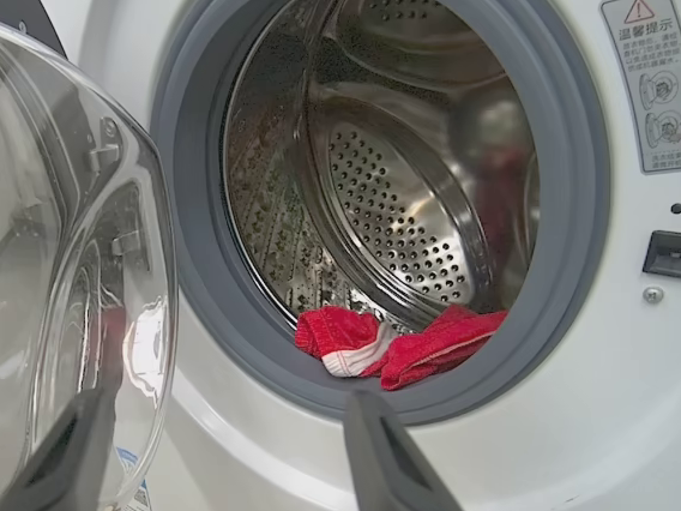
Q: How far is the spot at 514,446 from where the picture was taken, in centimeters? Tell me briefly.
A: Looking through the camera, the spot at 514,446 is about 39.8 cm away.
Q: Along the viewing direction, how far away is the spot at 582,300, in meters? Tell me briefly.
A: From the lens, the spot at 582,300 is about 0.353 m away.
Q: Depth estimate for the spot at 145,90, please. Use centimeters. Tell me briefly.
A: Looking through the camera, the spot at 145,90 is about 45.4 cm away.
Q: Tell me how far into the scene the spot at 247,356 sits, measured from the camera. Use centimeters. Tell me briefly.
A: Measured from the camera, the spot at 247,356 is 49.5 cm away.
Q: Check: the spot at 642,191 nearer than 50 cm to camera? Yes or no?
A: yes
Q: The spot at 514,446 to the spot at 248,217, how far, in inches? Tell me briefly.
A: The spot at 514,446 and the spot at 248,217 sit about 15.3 in from each other.
